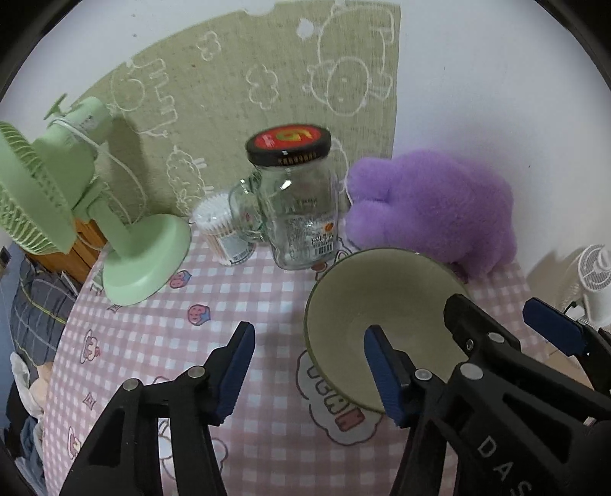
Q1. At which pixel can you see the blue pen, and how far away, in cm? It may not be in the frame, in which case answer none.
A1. none

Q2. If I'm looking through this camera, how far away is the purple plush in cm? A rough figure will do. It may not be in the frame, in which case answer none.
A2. 20

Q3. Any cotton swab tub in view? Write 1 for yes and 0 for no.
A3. 1

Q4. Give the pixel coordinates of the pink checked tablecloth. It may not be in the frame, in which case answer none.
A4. x=244, y=298

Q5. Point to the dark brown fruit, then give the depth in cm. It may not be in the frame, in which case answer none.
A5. none

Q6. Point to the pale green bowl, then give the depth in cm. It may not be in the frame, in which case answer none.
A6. x=386, y=301, 18 centimeters

